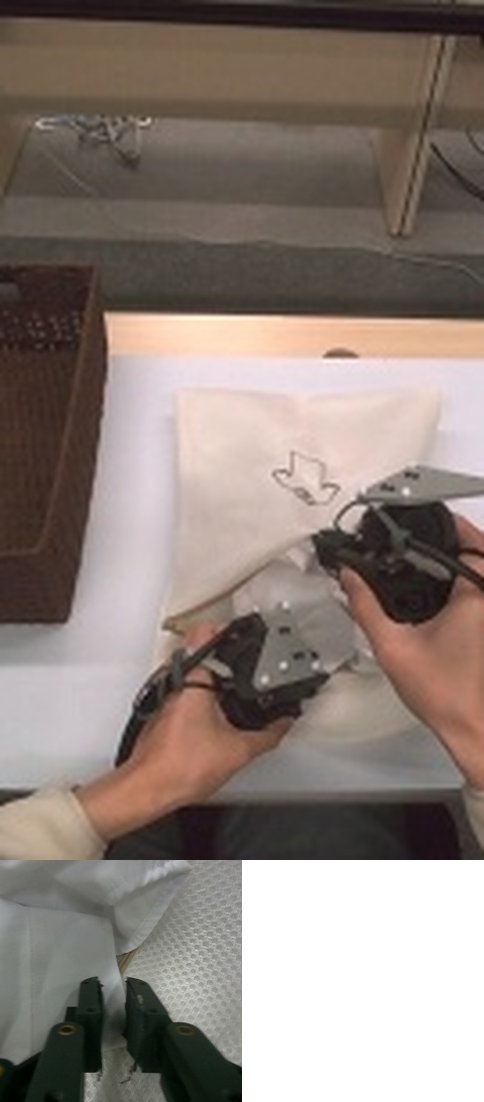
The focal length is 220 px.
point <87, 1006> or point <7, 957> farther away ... point <7, 957>
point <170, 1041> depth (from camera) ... 6.9 centimeters
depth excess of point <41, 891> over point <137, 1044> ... 3.7 centimeters
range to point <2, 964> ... 11.5 centimeters
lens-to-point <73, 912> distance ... 13.7 centimeters
